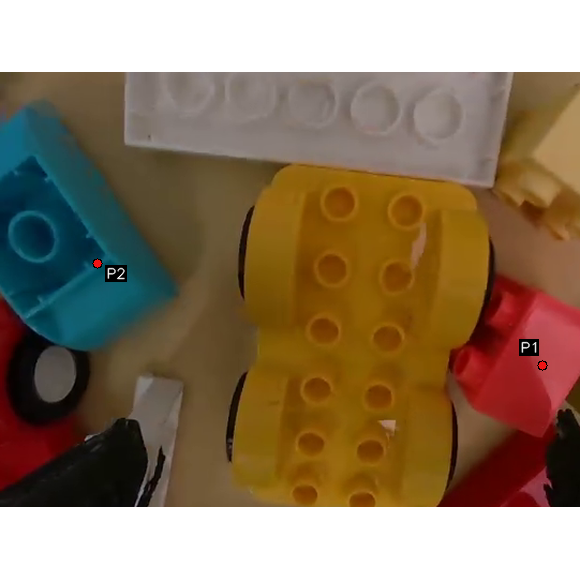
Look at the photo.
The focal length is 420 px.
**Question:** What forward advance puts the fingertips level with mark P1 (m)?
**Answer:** Mark P1: 0.015 m.

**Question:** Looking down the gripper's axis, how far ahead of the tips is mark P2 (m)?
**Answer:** Roughly 0.030 m.

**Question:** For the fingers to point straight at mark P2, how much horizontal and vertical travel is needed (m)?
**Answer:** Correction is 0.064 m to the left and 0.032 m up.

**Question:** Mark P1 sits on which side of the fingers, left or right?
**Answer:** It's right for mark P1.

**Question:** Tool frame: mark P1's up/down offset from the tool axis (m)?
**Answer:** Target offset 0.011 m up.

